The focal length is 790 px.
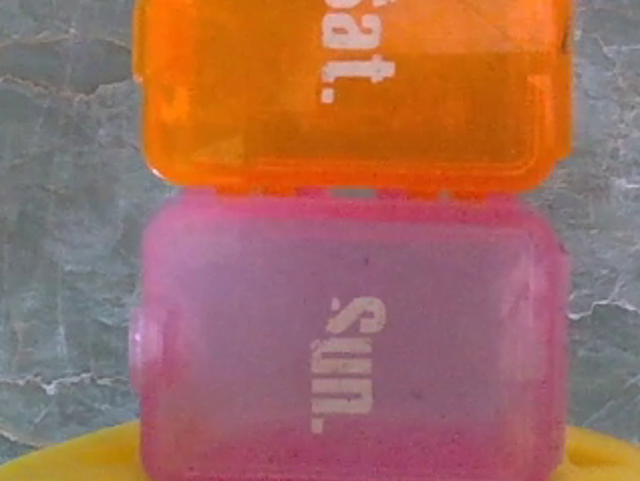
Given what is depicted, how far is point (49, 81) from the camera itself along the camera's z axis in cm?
21.8

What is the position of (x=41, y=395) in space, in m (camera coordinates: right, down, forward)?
(-0.070, 0.039, 0.208)

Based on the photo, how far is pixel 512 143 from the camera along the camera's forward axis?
0.229 ft

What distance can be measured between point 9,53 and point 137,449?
0.172 m

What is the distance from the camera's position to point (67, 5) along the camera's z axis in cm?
21.9

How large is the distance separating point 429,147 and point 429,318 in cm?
1.6

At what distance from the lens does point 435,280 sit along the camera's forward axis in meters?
0.072

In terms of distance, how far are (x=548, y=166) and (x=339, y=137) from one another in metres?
0.019

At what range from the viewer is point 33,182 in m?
0.216

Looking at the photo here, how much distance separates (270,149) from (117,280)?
141 mm

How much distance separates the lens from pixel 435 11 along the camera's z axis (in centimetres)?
6.9

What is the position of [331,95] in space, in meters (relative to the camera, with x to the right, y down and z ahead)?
(0.001, -0.013, 0.071)

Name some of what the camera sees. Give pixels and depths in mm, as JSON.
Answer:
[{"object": "containers", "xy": [353, 71], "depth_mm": 71}]

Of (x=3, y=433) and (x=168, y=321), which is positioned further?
(x=3, y=433)

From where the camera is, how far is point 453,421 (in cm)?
7.3

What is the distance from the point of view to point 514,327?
7.2cm

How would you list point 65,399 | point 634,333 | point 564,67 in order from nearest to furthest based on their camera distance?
point 564,67
point 634,333
point 65,399

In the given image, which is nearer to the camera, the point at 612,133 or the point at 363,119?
the point at 363,119
